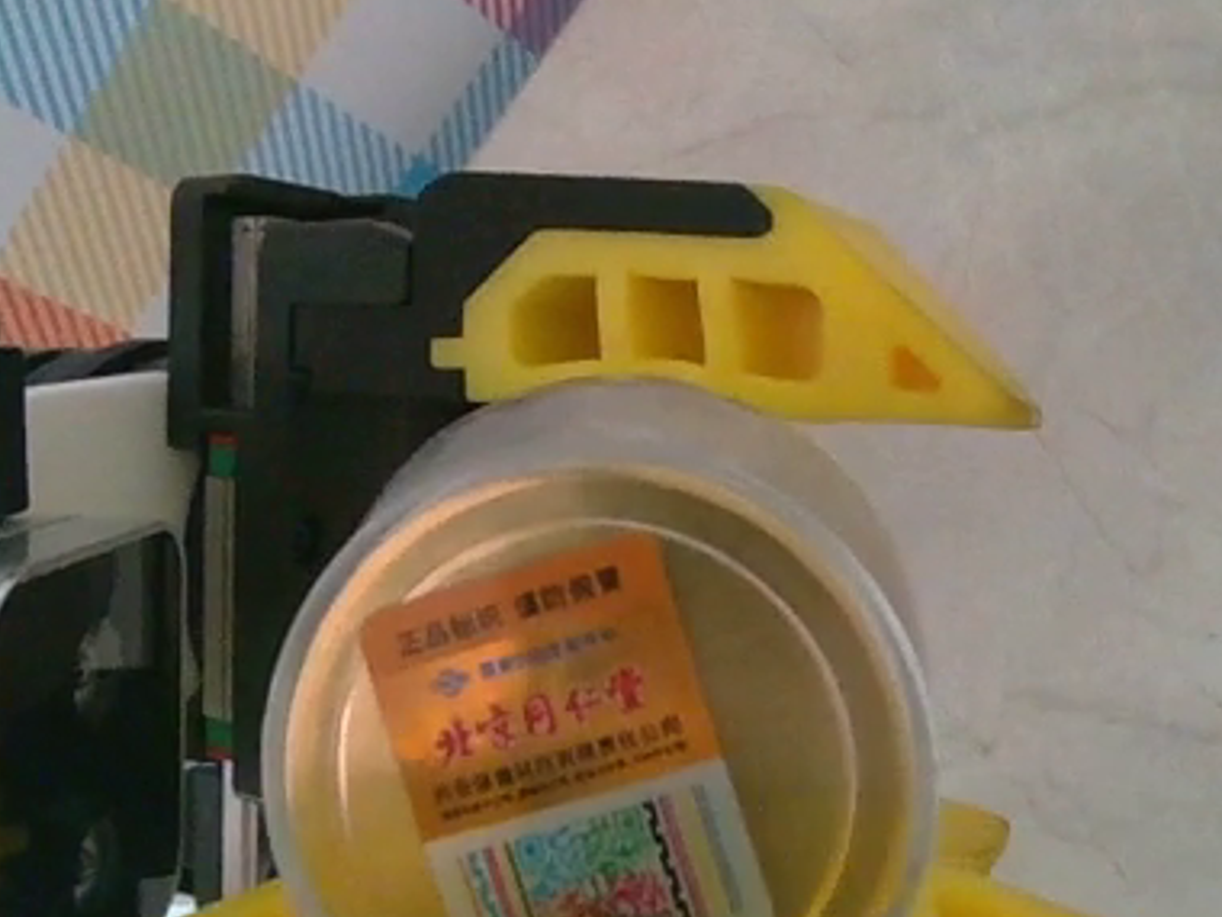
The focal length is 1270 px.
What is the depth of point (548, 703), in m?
0.07
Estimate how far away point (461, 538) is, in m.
0.07
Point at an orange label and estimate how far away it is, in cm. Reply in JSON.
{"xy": [538, 690], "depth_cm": 7.4}
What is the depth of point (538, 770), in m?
0.07
